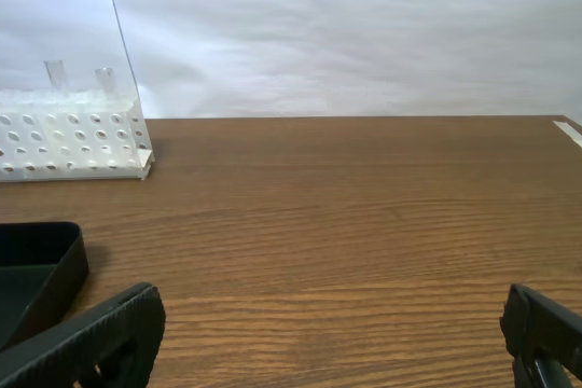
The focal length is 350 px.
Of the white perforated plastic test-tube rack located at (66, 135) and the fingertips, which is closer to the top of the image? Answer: The white perforated plastic test-tube rack located at (66, 135) is closer to the top edge than the fingertips.
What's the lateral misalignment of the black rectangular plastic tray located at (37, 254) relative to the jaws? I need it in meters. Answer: For the fingers to line up with the black rectangular plastic tray located at (37, 254), the hand should shift 0.266 m left.
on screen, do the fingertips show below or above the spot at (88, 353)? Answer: In the photo, the fingertips are above the spot at (88, 353).
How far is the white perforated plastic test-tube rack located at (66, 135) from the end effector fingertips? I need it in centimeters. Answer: The distance separating the white perforated plastic test-tube rack located at (66, 135) from the fingertips is 43.4 cm.
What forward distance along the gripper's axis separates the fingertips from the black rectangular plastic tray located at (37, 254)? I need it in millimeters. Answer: Counting only the direction the gripper points, the black rectangular plastic tray located at (37, 254) is ahead of the jaw tips by 140 mm.
